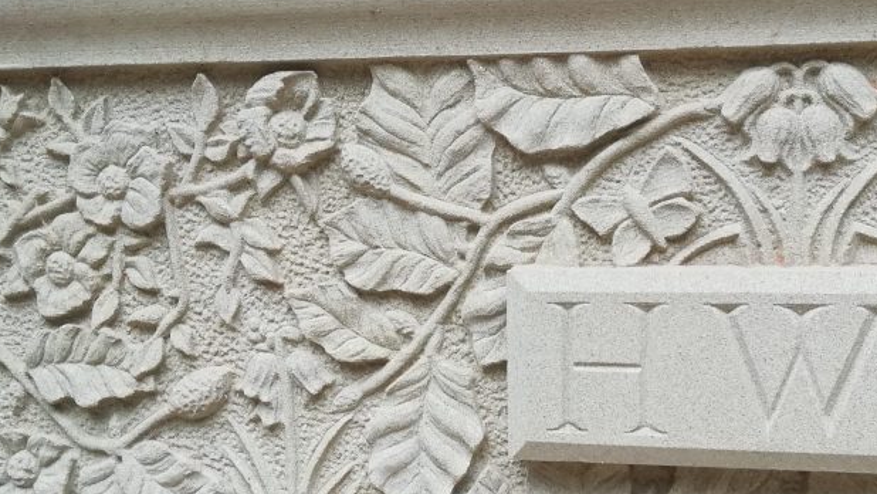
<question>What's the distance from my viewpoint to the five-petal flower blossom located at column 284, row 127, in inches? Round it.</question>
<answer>28</answer>
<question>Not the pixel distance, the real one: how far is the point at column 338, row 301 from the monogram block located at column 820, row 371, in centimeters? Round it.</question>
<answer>33</answer>
